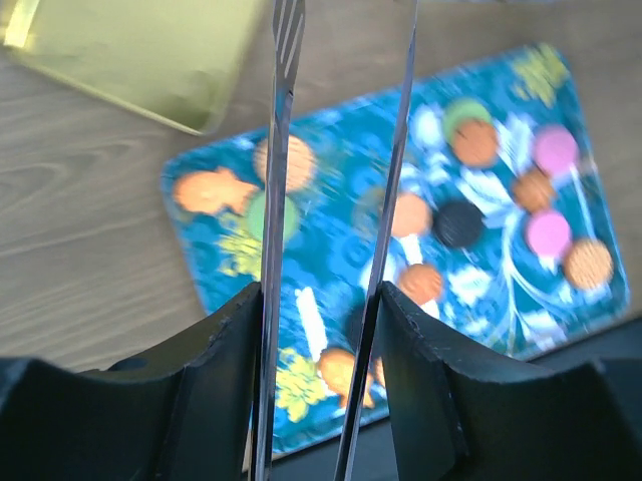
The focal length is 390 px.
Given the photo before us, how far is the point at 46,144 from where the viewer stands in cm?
31.4

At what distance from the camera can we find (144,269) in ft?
1.076

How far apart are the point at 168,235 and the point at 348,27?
241 mm

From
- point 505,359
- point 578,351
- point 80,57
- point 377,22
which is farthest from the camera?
point 578,351

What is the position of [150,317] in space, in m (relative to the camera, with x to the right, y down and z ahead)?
(-0.147, 0.062, 0.330)

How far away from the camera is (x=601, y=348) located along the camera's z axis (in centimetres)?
38.7

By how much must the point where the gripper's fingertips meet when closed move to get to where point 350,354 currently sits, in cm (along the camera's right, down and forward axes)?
(2.5, 7.9, 19.2)

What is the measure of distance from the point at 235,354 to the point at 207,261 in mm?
241

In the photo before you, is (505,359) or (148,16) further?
(148,16)

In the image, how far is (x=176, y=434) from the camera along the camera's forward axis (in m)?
0.063

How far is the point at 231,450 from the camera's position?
0.099 metres

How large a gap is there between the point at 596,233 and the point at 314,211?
27.9cm

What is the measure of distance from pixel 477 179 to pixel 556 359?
193mm

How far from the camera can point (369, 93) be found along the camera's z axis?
350mm

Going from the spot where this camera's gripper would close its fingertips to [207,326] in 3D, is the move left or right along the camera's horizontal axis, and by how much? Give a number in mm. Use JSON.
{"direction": "left", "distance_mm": 28}

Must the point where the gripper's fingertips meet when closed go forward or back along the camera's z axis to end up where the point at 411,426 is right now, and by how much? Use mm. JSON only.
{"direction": "back", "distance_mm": 57}

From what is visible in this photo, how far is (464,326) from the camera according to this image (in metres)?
0.365

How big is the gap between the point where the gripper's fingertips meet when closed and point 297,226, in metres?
0.194

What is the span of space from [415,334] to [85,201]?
0.320 m

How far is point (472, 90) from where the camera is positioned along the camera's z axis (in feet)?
1.179

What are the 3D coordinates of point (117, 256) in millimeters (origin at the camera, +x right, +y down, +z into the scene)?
(-172, 10, 325)

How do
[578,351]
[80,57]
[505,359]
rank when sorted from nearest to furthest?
[505,359] < [80,57] < [578,351]

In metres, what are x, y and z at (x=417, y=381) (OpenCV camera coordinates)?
(0.020, 0.030, 0.085)

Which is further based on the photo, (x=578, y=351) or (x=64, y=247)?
(x=578, y=351)

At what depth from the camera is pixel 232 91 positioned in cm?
33.3

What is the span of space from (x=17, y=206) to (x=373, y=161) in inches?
11.67

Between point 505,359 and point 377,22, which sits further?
point 377,22
